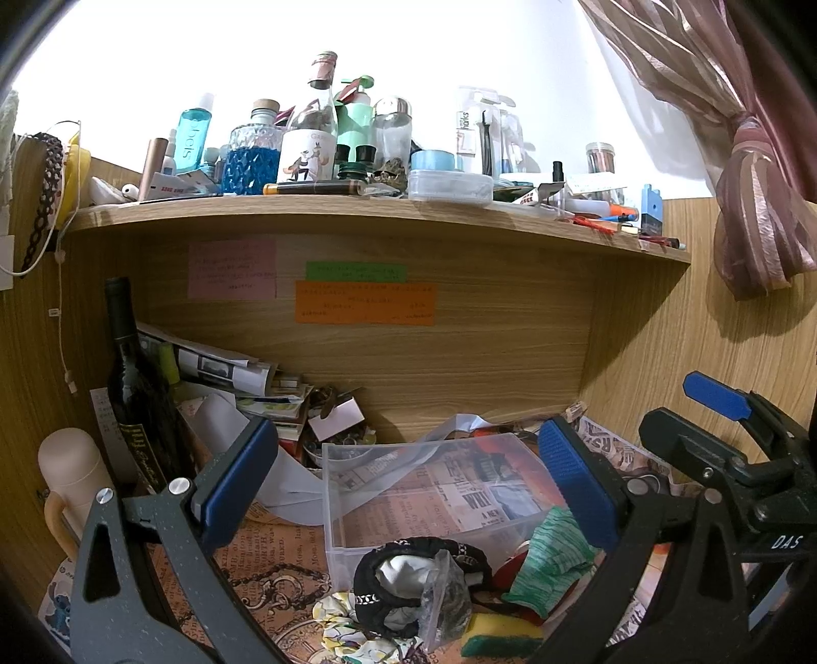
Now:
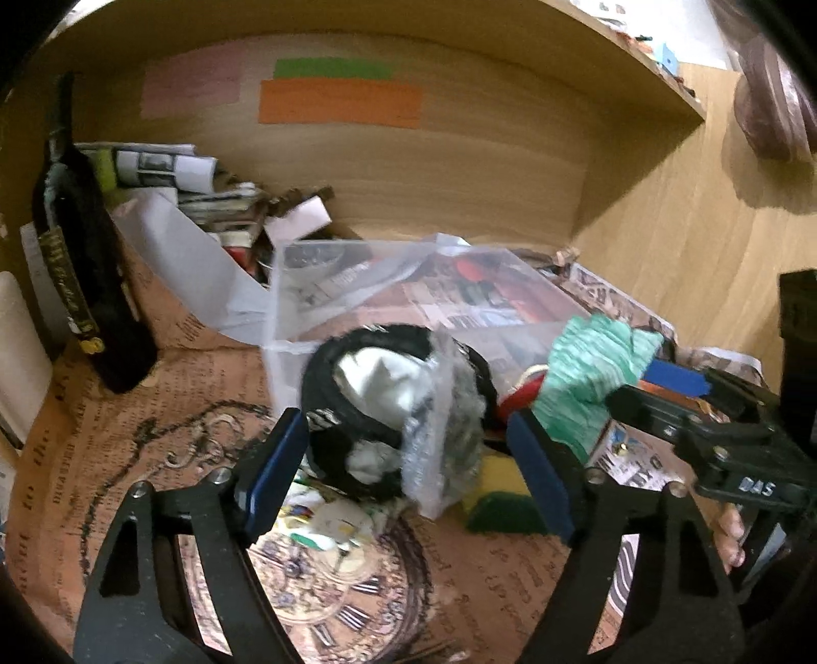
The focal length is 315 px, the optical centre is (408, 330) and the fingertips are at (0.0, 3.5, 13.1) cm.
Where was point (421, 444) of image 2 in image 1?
[428, 613]
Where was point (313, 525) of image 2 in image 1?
[359, 652]
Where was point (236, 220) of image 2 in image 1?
[285, 421]
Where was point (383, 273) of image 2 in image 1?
[409, 457]
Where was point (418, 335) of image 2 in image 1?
[429, 545]
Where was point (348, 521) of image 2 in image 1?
[383, 650]
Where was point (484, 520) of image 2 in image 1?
[471, 650]
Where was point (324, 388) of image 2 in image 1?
[369, 583]
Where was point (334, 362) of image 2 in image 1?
[376, 568]
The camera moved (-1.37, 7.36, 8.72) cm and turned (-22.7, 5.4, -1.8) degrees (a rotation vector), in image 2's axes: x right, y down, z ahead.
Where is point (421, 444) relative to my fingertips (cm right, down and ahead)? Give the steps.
Match in image 1: (428, 613)
Lens distortion: too large to triangulate
Depth by eye ~ 12.0 cm
Right of the camera ~ 0.5 cm
Down from the camera ~ 4.6 cm
Offset = (right, down, depth) - fingertips = (0.5, 4.6, 12.0) - (0.0, 3.5, 13.1) = (0.5, 1.1, -1.1) cm
Between the fingers? yes
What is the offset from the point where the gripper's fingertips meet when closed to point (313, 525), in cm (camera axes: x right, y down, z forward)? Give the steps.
Match in image 1: (359, 652)
Lens distortion: too large to triangulate
Depth by eye ~ 12.2 cm
Right of the camera ~ -4.4 cm
Down from the camera ~ 9.1 cm
Offset = (right, down, depth) - fingertips = (-4.4, 9.1, 12.2) - (0.0, 3.5, 13.1) = (-4.4, 5.6, -0.9) cm
Between the fingers? no
